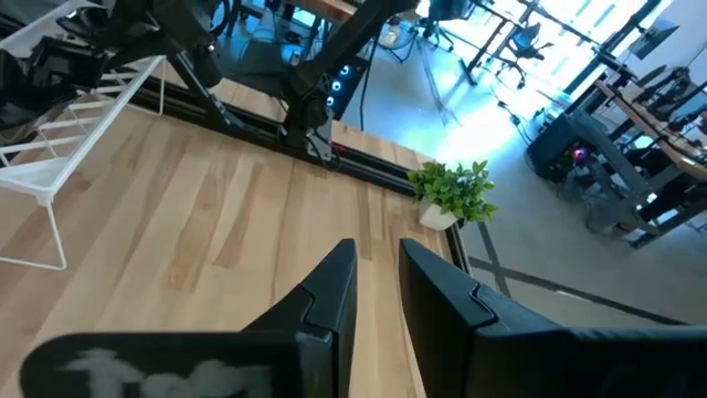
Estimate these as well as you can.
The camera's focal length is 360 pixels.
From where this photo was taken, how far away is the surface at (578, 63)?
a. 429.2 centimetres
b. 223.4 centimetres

a

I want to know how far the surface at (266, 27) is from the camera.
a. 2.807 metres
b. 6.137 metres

a

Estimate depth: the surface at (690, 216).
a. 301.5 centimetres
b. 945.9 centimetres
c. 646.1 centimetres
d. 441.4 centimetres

a

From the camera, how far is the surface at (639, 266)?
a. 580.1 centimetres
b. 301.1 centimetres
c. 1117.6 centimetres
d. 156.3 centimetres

b

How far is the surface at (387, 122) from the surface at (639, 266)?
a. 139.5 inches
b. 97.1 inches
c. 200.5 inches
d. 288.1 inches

b

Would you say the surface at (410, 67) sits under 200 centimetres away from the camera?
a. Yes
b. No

b

